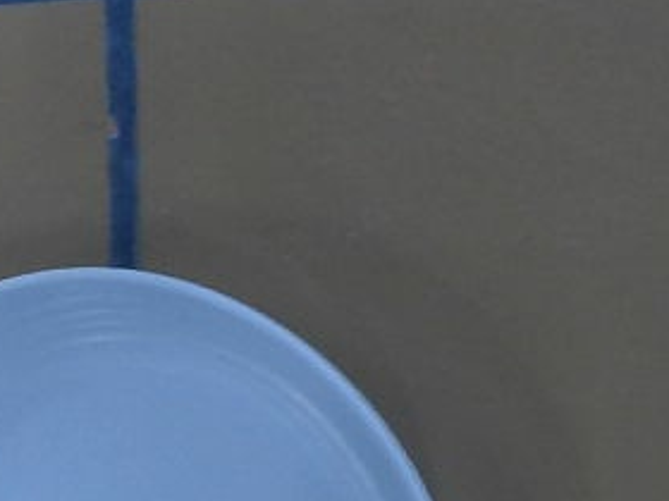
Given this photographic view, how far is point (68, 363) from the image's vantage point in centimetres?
32.8

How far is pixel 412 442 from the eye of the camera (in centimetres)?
30.7

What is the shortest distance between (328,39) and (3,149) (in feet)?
0.349

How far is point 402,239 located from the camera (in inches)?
12.05

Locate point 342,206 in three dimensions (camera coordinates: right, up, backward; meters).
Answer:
(0.002, 0.012, -0.310)

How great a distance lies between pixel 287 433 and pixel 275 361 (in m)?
0.024

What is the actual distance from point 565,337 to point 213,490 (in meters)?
0.107

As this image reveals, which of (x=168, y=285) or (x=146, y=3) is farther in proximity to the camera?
(x=146, y=3)

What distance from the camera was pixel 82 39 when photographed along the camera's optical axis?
33.1 centimetres

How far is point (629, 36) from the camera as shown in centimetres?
28.8

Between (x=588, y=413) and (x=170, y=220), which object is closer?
(x=588, y=413)

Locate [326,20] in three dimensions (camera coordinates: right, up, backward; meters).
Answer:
(-0.002, 0.066, -0.310)

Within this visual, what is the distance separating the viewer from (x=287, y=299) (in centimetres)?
31.5

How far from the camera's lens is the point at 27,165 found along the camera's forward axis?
1.104 feet

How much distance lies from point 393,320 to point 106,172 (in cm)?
9.6

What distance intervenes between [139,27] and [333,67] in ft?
0.201

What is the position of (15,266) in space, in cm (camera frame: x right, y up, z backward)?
(-9.5, -0.4, -33.9)

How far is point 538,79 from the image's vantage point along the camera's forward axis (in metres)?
0.295

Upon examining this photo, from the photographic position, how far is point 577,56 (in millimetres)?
292

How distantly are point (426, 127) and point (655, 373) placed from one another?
0.089 metres
